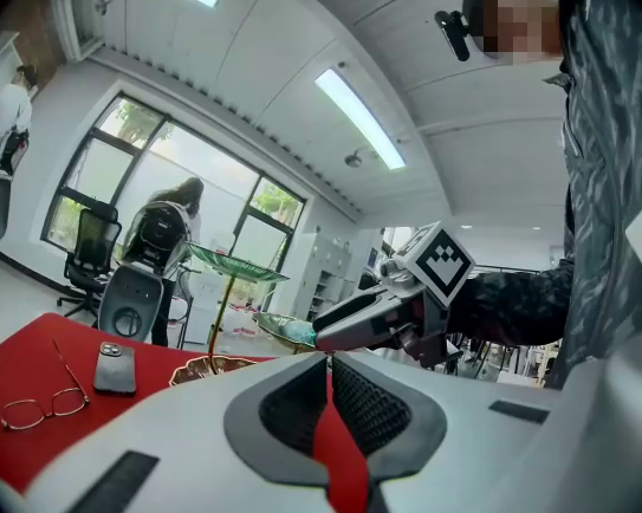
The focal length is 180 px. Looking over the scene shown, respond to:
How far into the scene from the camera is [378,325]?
0.579ft

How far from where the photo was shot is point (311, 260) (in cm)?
270.0

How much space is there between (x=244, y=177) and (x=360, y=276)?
2883 mm

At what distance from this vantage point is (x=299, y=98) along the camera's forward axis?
164.7 cm

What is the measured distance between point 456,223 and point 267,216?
3.095 m

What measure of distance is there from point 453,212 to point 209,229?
12.318ft

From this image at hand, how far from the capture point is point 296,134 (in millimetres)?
2222

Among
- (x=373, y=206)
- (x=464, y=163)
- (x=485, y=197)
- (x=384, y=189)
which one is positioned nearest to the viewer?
(x=464, y=163)

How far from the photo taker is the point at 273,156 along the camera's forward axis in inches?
98.63

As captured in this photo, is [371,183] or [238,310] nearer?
[238,310]

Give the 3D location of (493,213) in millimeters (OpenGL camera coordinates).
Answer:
(2549, 669, -1967)

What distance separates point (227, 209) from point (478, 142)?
336.6 cm

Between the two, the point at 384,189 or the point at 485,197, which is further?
the point at 384,189

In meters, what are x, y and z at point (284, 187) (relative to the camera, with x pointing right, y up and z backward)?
(-0.664, 1.246, -3.089)

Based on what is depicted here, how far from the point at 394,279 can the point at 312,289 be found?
8.549 feet

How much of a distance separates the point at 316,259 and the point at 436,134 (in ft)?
7.464

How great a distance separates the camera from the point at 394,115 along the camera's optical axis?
1.508 meters

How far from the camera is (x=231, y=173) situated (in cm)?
252.8

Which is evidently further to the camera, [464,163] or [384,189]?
[384,189]

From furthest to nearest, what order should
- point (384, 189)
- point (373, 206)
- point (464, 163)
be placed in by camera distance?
point (373, 206), point (384, 189), point (464, 163)

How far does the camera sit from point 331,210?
11.383 ft

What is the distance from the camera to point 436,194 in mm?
2417

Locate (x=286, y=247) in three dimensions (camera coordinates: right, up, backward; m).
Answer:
(-0.624, 0.162, -3.223)
